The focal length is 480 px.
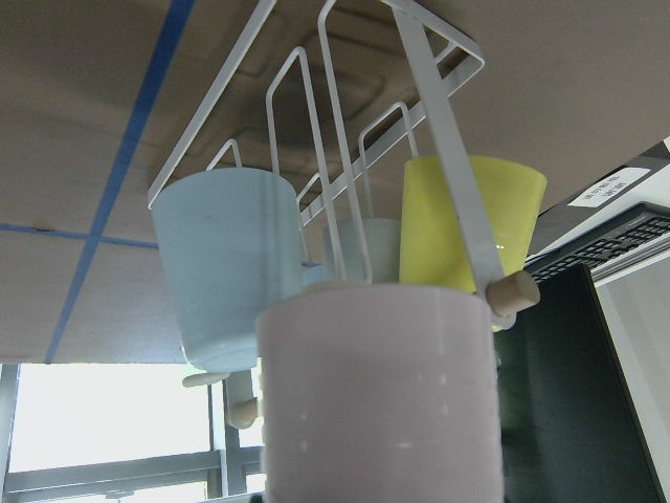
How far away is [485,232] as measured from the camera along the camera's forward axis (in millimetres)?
196

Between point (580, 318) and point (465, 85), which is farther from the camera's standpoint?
point (580, 318)

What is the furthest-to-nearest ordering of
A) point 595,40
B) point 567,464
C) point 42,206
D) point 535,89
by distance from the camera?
point 567,464
point 42,206
point 535,89
point 595,40

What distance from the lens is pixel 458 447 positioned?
0.11 metres

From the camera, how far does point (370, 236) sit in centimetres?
27.7

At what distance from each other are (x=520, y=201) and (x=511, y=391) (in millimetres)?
498

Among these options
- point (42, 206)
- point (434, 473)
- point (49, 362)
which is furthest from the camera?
point (49, 362)

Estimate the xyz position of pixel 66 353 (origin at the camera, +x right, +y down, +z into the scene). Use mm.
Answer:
(-380, 146, 681)

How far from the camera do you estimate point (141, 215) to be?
40.0 centimetres

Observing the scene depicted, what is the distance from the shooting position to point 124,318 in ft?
1.95

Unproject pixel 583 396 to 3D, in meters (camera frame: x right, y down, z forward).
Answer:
(0.283, 0.168, 0.553)

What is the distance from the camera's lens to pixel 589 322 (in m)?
0.56

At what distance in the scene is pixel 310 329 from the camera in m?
0.12

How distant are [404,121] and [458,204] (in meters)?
0.15

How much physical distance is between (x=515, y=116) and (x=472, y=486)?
311 mm

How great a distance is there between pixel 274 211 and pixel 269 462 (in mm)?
129

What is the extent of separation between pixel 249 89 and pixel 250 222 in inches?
4.35

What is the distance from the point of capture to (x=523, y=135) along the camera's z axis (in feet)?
1.25

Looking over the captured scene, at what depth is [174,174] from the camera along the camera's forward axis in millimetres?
358

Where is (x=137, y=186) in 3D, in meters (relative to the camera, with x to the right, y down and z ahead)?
(-0.149, -0.048, 0.363)

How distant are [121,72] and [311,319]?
22.2 cm

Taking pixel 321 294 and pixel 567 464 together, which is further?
pixel 567 464
